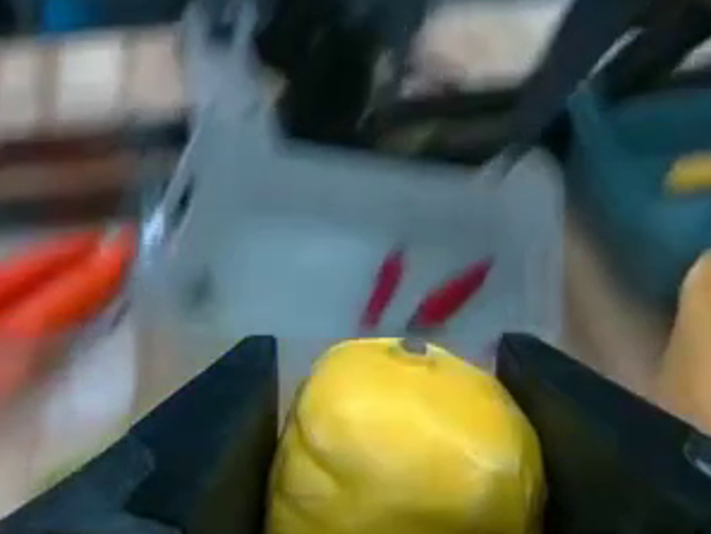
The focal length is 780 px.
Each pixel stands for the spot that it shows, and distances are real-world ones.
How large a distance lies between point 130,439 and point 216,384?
0.051 feet

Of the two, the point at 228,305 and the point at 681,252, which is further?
the point at 228,305

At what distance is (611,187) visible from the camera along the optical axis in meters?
0.438

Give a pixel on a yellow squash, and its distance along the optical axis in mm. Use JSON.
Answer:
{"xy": [403, 487], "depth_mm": 77}

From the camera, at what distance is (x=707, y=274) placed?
1.266ft

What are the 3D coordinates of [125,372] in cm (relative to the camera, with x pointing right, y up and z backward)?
(-12.3, -5.6, -41.0)

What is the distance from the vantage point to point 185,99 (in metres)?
0.542

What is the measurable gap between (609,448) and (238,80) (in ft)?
1.622

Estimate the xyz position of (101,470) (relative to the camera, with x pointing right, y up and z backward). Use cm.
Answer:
(-2.2, -1.8, -6.8)

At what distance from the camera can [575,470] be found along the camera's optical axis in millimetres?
81

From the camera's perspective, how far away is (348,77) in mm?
433

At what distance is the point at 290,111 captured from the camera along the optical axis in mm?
456

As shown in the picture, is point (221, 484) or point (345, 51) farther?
point (345, 51)

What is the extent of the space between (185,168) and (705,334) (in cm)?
26.4

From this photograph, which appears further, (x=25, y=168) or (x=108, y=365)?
(x=25, y=168)

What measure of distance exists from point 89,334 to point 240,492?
1.219 ft

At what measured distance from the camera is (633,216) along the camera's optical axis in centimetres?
42.3

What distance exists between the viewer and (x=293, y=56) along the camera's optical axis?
1.412ft
